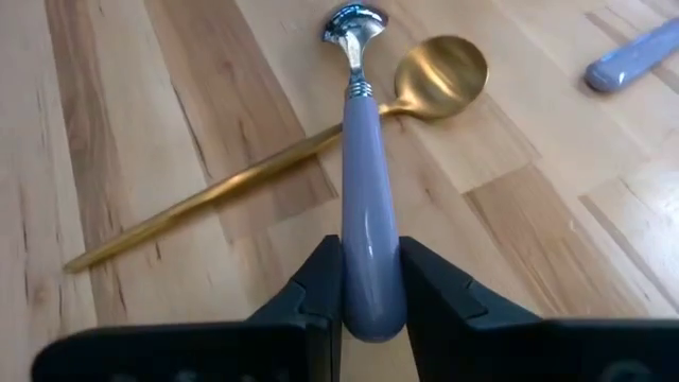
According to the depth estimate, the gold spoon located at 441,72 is 15 centimetres from the camera.
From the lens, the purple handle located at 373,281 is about 9 centimetres away.
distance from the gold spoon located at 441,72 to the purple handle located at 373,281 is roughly 10 centimetres
